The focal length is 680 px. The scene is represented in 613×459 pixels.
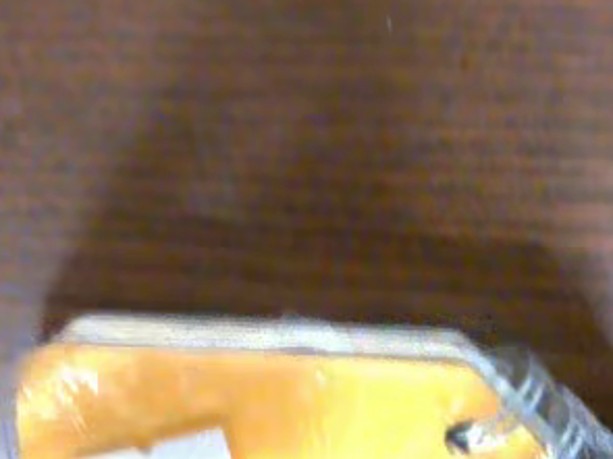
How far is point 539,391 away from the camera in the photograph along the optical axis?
8.3cm

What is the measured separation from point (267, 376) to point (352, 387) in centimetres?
1.1

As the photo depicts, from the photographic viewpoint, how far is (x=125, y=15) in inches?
3.67

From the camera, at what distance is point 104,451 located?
0.09m

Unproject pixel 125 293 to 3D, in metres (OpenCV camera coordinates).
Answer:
(-0.028, 0.010, 0.103)

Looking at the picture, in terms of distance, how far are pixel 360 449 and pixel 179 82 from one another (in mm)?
55

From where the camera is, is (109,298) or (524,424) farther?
(109,298)

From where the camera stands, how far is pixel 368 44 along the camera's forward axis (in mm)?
90

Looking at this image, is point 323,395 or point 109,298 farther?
point 109,298

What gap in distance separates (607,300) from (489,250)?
18 millimetres

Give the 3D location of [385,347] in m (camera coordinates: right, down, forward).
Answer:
(0.010, 0.015, 0.085)

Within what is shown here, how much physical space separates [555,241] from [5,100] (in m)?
0.08

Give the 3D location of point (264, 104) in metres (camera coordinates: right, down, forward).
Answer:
(-0.006, -0.017, 0.094)

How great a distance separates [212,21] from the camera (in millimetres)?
92

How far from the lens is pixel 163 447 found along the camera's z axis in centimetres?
8.5

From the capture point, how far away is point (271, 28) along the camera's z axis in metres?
0.09

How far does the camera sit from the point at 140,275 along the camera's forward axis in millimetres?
102

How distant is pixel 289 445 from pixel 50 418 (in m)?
0.03

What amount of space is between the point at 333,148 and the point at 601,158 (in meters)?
0.04

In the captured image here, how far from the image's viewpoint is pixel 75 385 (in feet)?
0.28
